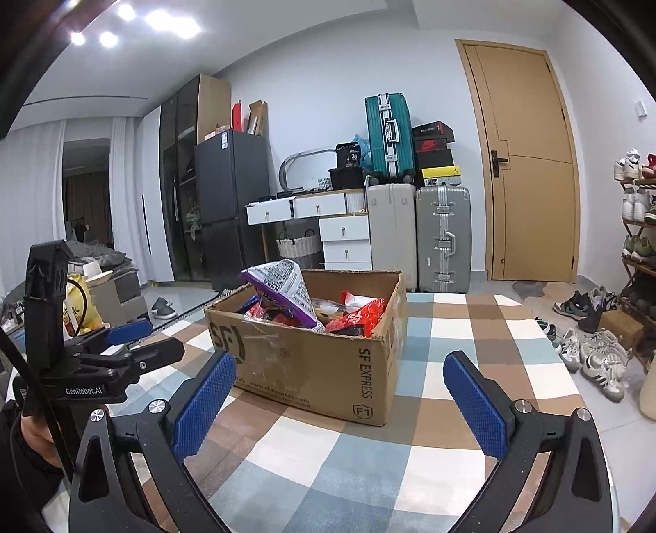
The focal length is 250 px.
[request] how far away is pixel column 447, row 168 from the camera in this shot
[reply] It's roughly 5.1 ft from the lens.
[request] Estimate how far from the lens pixel column 326, row 88 is.
[reply] I'd estimate 6.1 ft.
[request] How far away from the viewer does pixel column 234, row 161 sit?
[reply] It's 6.0 ft away.
[request] Based on this photo, what's the distance between pixel column 326, row 88 and pixel column 234, row 161?
[reply] Roughly 3.7 ft in a straight line.
[request] Pixel column 404, row 419 is how far from the camera?
[reply] Pixel column 404, row 419 sits about 0.7 ft away.
[request] Quick one: depth of pixel column 438, row 376?
[reply] The depth is 0.9 ft.
